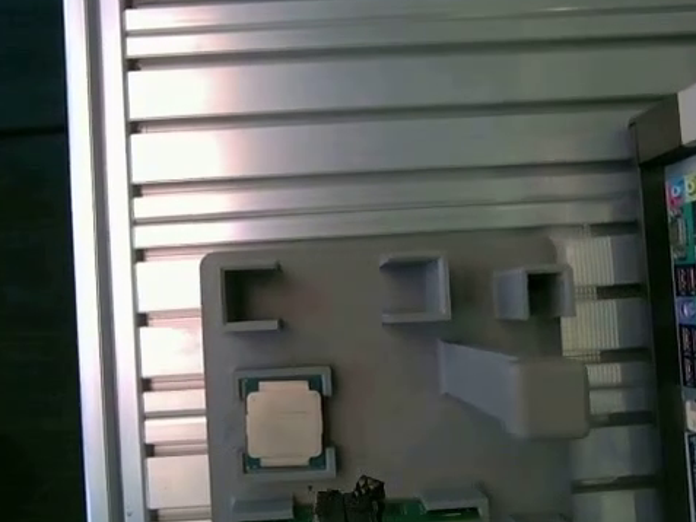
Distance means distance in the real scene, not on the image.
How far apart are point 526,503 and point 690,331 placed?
0.458 ft

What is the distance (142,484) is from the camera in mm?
338

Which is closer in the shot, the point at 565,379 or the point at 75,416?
the point at 565,379

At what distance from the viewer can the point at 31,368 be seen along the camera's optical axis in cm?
112.6

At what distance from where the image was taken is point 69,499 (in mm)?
1104

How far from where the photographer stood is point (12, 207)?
115.3 cm

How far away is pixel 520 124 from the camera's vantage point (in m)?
0.375

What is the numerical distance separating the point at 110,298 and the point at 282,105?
0.161 meters

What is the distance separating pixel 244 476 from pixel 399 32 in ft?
0.941

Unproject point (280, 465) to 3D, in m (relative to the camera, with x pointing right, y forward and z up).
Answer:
(-0.039, 0.329, -0.119)

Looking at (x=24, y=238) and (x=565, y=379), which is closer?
(x=565, y=379)

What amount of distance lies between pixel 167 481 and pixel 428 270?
0.203 m

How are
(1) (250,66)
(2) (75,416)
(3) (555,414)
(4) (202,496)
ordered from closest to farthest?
(3) (555,414), (4) (202,496), (1) (250,66), (2) (75,416)

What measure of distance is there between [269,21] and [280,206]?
11.7 centimetres

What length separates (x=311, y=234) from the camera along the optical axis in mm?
359

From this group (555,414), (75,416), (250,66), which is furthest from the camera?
(75,416)

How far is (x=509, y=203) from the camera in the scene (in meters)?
0.372

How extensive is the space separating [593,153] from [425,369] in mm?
173

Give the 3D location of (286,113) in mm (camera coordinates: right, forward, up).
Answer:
(-39, 363, 92)

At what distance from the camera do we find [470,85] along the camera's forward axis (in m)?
0.373

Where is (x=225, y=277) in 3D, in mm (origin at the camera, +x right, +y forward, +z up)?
(-67, 312, -9)

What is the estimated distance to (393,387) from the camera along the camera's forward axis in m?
0.349

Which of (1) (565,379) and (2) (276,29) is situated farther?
(2) (276,29)
